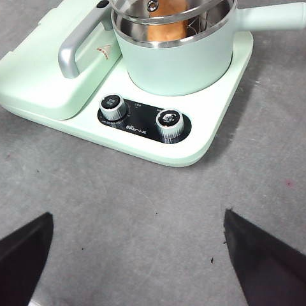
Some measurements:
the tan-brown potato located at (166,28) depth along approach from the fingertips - 27.3 centimetres
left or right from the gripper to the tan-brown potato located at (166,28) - Right
